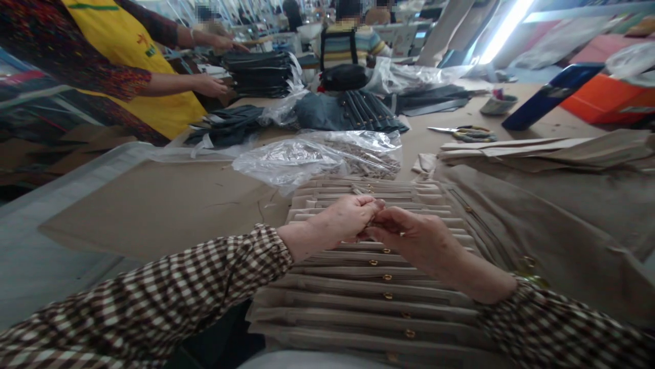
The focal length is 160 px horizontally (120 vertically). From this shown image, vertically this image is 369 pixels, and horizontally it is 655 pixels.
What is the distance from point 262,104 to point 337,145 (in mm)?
636

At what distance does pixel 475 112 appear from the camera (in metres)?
0.594

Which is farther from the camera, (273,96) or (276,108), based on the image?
(273,96)

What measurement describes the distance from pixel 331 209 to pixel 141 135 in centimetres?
103.4

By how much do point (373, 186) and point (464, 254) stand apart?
22.0cm

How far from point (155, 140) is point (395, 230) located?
107.4 cm

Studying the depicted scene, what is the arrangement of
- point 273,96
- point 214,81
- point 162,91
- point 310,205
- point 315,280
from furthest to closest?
1. point 273,96
2. point 214,81
3. point 162,91
4. point 310,205
5. point 315,280

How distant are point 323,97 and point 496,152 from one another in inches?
22.91

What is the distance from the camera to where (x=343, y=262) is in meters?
0.252

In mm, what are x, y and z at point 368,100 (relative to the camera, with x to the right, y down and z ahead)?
(144, -419, 586)

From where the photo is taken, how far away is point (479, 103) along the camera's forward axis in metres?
0.629

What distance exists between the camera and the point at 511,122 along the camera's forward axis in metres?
0.498

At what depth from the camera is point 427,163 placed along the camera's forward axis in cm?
43.6

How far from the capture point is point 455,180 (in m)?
0.352

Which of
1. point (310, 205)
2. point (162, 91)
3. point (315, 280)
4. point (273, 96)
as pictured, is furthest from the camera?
point (273, 96)

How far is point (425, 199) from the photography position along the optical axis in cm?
32.1

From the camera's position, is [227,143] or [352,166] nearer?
[352,166]

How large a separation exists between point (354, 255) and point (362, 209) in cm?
12.0

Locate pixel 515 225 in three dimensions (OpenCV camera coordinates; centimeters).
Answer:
(32.0, 8.8, 27.6)

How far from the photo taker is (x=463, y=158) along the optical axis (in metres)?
0.383

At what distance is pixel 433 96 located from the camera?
2.131 ft

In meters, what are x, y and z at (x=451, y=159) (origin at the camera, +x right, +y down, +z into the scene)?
(0.310, -0.093, 0.407)

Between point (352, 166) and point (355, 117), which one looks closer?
point (352, 166)
